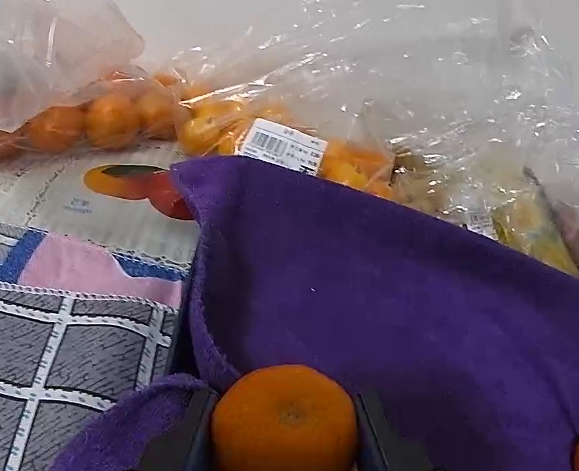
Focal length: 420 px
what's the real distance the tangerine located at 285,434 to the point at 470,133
distance from the tangerine located at 285,434 to the point at 470,133 is roughly 0.295 meters
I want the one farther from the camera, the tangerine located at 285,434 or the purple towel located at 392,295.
Comparing how far the tangerine located at 285,434 and the purple towel located at 392,295 are from the camera, the farther is the purple towel.
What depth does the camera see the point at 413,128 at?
In this image, the depth of the point at 413,128 is roughly 0.310 meters.
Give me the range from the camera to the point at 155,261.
Measured from the camera, the point at 155,261 is 0.201 meters away.
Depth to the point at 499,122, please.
The distance between the lens and the point at 499,122 is 0.302 meters.
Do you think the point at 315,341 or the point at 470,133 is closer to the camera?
Of the point at 315,341 and the point at 470,133, the camera is closer to the point at 315,341.
